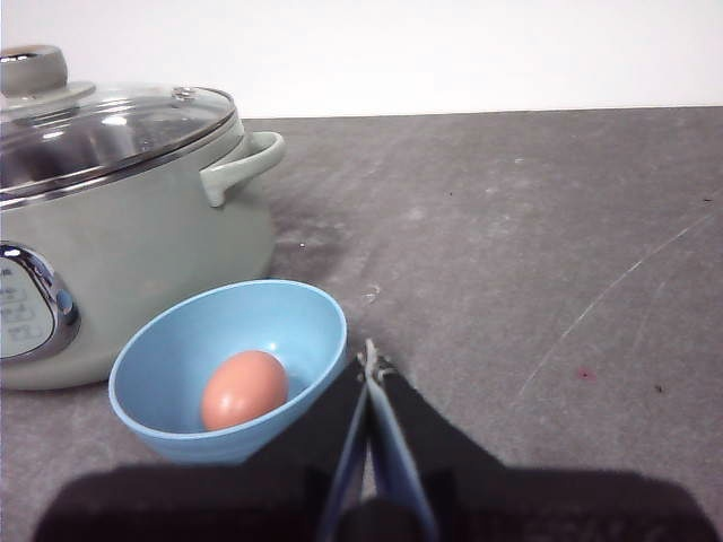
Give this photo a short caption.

Kitchen items on a scuffed surface

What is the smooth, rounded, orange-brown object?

It is an egg.

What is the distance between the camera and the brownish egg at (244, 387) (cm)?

26.2 cm

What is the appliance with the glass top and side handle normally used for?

It is normally used for cooking food.

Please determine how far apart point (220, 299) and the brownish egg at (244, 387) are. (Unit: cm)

6.9 cm

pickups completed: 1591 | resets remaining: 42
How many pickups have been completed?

1591 pickups have been completed.

